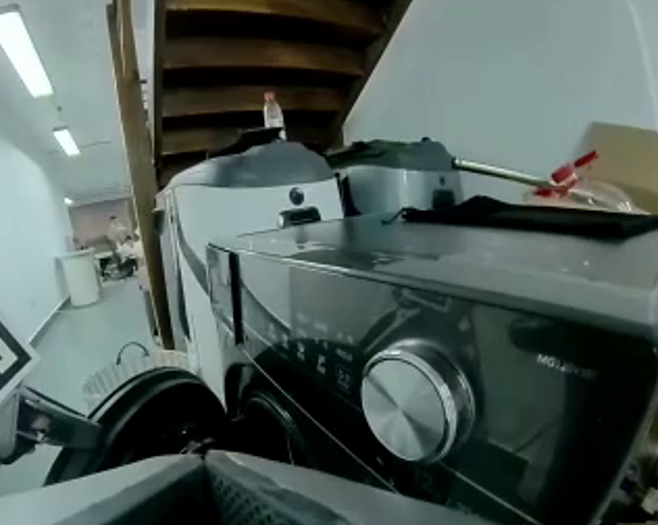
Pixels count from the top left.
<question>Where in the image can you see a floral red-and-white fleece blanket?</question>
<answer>floral red-and-white fleece blanket not found</answer>
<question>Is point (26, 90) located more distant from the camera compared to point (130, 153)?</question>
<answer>yes</answer>
